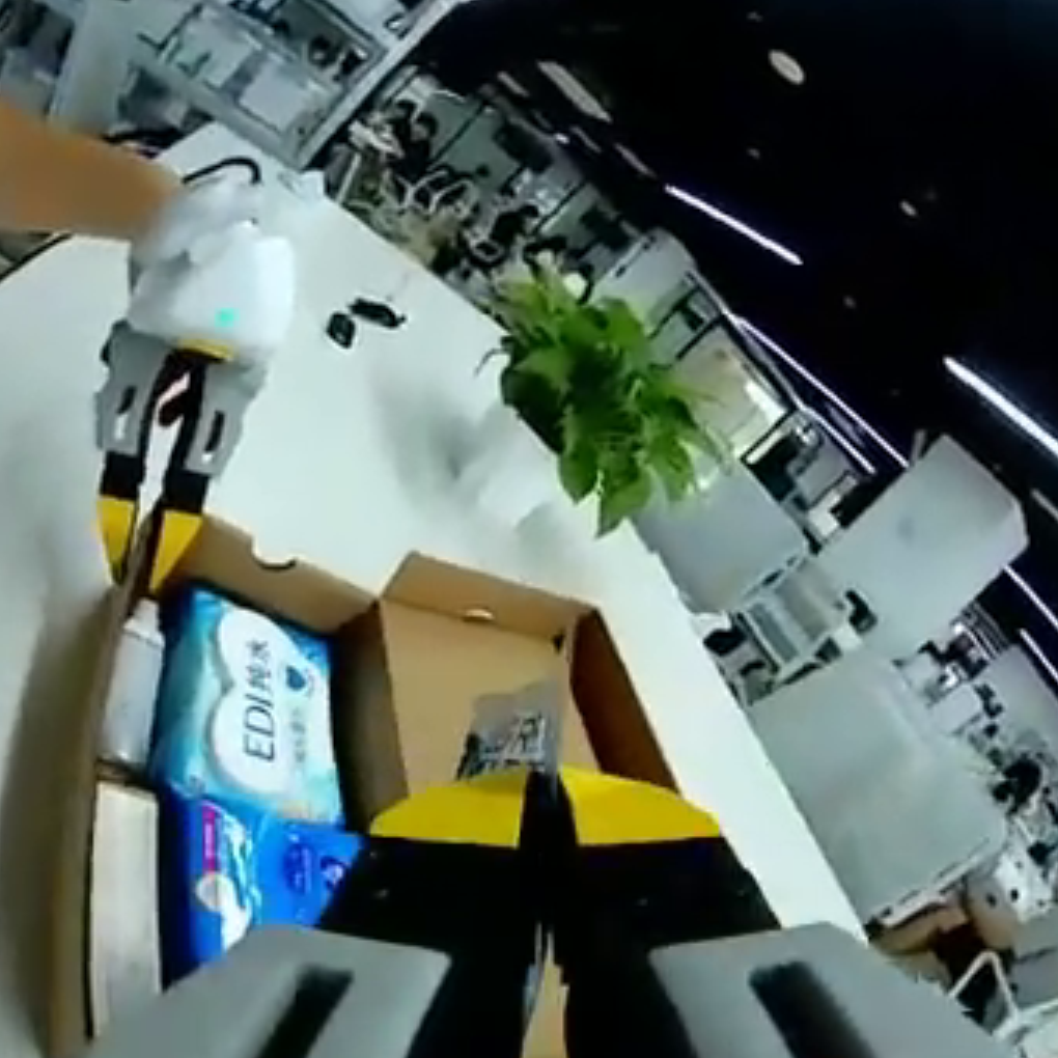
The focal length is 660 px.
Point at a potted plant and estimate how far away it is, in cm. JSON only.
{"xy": [583, 384], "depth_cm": 81.0}
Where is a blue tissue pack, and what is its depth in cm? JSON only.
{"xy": [244, 683], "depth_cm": 31.3}
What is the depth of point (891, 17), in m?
1.81
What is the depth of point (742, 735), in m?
0.97
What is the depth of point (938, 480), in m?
4.91
